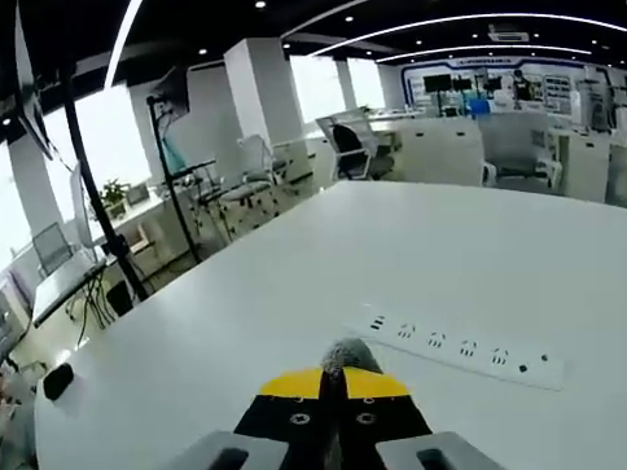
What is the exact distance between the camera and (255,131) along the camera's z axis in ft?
13.15

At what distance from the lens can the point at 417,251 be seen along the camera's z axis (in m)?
0.48

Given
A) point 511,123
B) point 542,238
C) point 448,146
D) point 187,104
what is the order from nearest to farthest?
1. point 542,238
2. point 187,104
3. point 511,123
4. point 448,146

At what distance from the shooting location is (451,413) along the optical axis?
0.20 metres

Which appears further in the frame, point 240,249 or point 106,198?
point 106,198

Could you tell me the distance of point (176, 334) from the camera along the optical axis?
414 millimetres

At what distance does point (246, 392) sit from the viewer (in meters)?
0.28

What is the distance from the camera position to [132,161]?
353.5cm

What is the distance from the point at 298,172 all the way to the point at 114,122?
3156 mm

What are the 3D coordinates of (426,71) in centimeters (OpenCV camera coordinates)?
(270.1, -403.7, 542.4)

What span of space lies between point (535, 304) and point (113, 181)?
3348 mm

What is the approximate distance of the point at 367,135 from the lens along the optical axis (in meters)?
2.46

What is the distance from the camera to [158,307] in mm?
506

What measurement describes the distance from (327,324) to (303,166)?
387.6cm

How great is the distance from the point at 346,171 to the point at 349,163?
0.09 meters

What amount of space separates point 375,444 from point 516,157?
218.1 centimetres

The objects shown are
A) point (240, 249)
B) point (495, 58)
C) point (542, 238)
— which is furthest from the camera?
point (495, 58)

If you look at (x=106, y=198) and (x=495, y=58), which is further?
(x=495, y=58)

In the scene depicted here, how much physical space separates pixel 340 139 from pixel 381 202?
1.75m

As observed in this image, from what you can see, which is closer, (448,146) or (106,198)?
(448,146)

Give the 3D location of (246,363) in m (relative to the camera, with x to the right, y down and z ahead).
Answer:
(-0.091, 0.171, 0.331)

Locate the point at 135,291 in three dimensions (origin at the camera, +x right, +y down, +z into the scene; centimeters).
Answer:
(-54.8, 16.7, 69.9)

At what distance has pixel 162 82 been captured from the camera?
142.9cm
